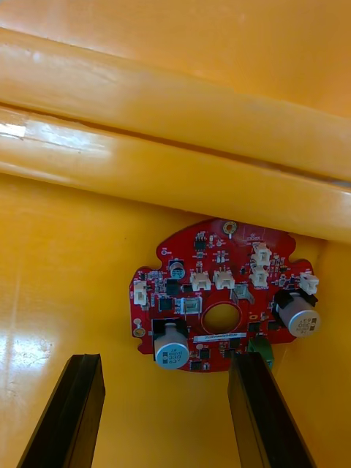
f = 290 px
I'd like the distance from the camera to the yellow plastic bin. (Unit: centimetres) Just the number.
6.8

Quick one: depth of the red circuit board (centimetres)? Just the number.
13.3

